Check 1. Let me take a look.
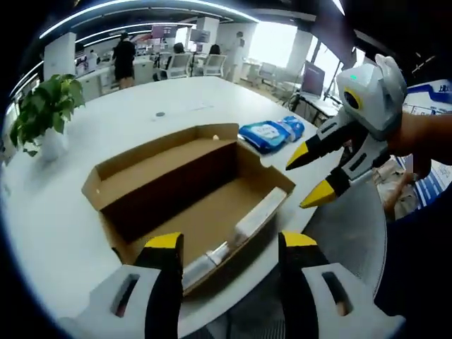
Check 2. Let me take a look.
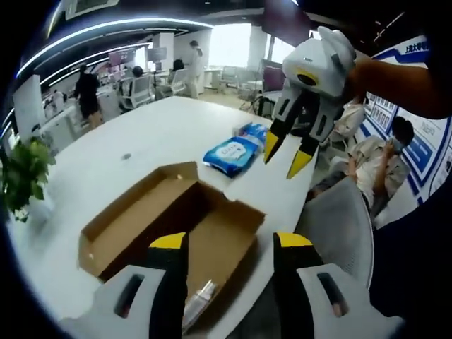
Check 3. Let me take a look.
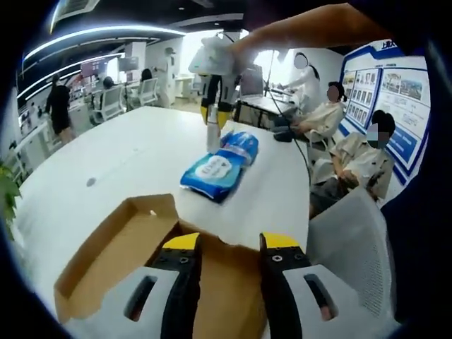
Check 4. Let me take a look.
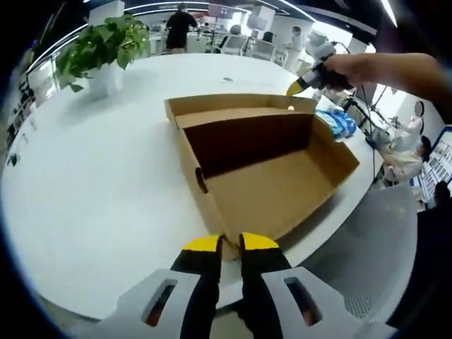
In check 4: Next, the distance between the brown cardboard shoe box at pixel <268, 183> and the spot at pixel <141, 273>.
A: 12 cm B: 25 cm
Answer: B
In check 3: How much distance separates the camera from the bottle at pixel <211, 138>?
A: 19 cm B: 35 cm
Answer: B
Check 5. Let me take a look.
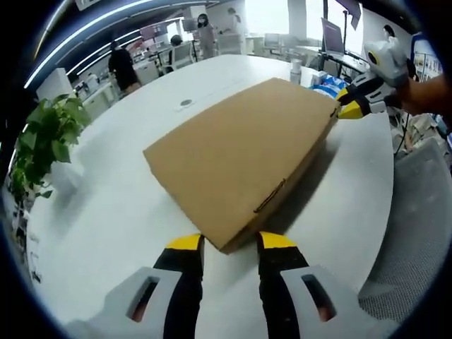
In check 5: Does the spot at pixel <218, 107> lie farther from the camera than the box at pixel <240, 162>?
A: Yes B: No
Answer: A
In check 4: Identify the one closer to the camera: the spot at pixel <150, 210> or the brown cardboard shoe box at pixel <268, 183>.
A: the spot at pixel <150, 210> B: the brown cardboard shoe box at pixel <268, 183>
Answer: A
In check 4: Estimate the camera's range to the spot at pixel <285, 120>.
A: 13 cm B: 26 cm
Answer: B
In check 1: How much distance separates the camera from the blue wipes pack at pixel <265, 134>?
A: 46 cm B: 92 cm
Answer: A
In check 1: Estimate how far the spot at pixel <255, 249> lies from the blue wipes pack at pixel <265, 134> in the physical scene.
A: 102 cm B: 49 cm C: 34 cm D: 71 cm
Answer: C
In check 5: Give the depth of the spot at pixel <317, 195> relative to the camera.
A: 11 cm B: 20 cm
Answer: B
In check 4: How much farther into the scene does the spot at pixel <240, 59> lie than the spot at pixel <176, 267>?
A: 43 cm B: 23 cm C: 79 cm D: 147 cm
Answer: C
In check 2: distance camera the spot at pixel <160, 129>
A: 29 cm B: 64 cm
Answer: B
